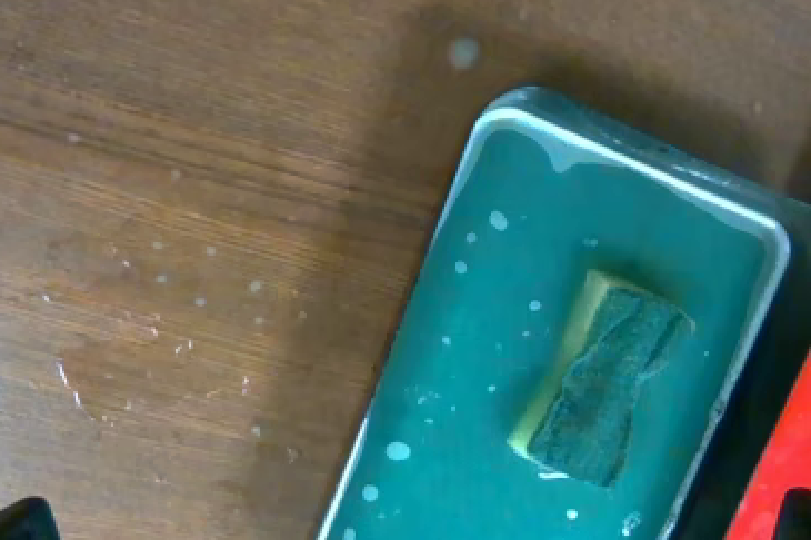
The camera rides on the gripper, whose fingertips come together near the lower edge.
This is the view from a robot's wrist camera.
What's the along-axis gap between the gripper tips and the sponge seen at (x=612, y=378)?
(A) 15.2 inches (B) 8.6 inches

B

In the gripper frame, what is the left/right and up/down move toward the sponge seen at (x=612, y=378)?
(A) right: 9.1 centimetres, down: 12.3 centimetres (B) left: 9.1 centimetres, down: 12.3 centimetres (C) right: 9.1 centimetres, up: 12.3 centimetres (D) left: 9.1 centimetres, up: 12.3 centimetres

A

